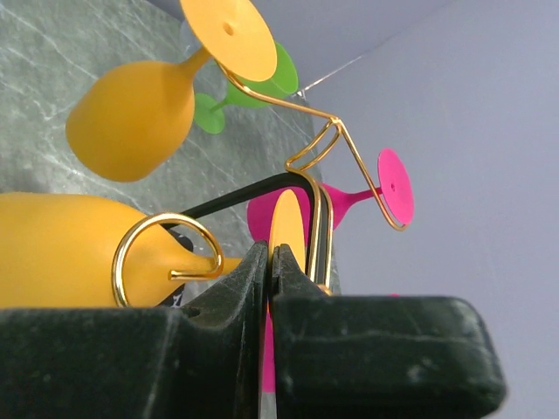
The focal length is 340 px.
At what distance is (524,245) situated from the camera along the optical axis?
0.569 meters

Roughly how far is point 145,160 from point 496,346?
2.035ft

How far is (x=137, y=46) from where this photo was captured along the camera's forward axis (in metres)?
0.511

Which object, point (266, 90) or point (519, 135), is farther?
point (519, 135)

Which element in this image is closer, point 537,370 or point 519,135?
point 537,370

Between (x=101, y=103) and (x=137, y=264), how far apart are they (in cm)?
14.6

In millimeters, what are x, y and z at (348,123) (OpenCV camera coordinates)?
(148, -200, 821)

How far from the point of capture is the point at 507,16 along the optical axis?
0.624 m

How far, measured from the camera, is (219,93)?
24.79 inches

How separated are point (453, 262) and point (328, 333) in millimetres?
684

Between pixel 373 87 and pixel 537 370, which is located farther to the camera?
pixel 373 87

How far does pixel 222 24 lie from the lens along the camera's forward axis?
0.692 ft

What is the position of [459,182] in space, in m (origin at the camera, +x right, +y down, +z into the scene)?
(0.329, -0.047, 0.647)

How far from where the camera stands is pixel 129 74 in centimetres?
24.4

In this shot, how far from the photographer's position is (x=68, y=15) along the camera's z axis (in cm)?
43.8

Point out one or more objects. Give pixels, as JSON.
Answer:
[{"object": "gold curl hook", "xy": [180, 218]}]

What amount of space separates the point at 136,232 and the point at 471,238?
0.625 m

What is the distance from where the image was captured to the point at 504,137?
1.994 feet
